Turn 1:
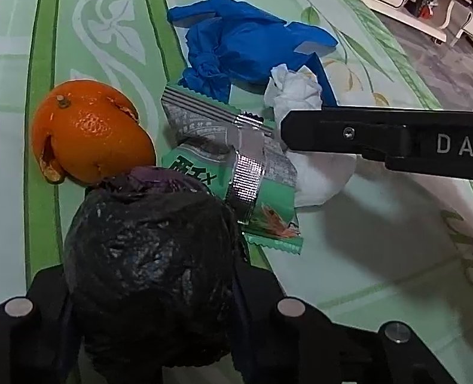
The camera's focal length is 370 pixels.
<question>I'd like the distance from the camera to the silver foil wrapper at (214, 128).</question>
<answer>158 millimeters</answer>
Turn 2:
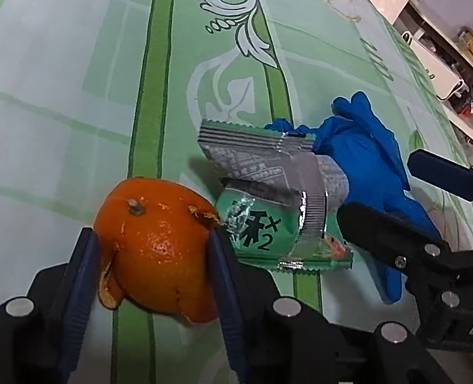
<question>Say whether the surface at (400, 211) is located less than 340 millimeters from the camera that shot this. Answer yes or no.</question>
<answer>yes</answer>
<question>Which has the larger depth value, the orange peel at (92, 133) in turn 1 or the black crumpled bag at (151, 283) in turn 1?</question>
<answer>the orange peel</answer>
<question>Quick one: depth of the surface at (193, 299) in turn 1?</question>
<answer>82 millimeters</answer>
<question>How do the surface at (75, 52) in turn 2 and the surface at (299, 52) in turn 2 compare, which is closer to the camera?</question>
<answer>the surface at (75, 52) in turn 2</answer>
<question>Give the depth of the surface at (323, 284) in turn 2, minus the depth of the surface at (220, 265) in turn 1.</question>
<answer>84 millimeters</answer>
